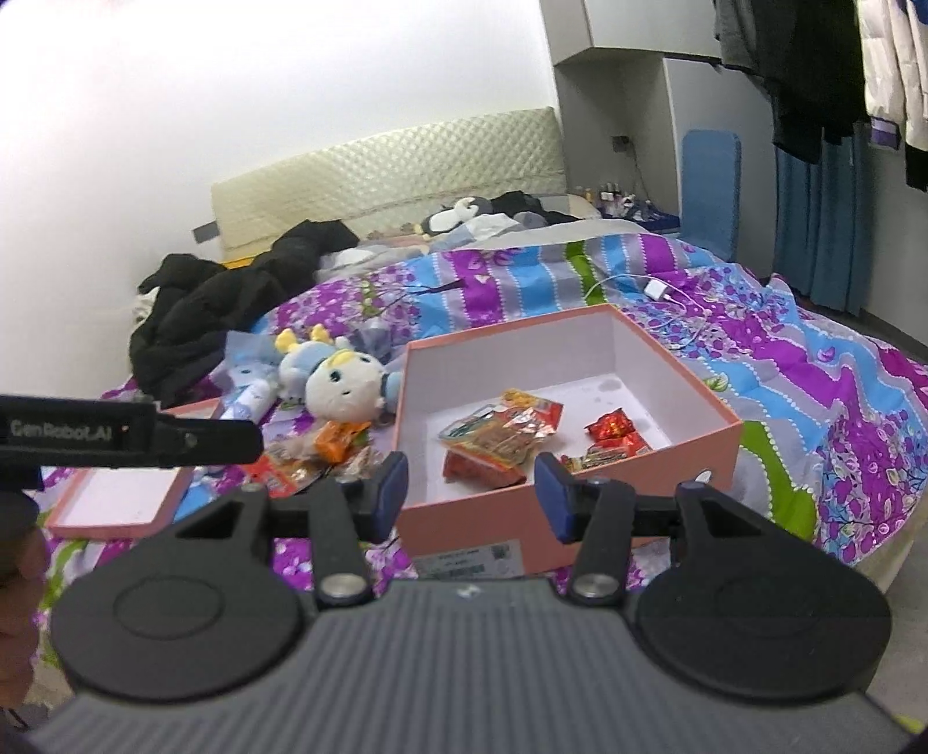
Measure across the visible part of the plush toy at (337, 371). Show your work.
Actual size ~ 11.7 cm
Edges: (312, 414), (351, 348)
Apparent size = sqrt((351 - 312)**2 + (414 - 348)**2) = 77 px
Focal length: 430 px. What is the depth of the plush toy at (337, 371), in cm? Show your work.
Depth = focal length * actual size / apparent size = 430 * 11.7 / 77 = 65.3 cm
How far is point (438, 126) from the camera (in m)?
1.900
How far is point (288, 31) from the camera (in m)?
1.614
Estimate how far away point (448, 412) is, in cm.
64.8
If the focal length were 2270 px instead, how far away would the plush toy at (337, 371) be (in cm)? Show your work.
Depth = focal length * actual size / apparent size = 2270 * 11.7 / 77 = 344.9 cm
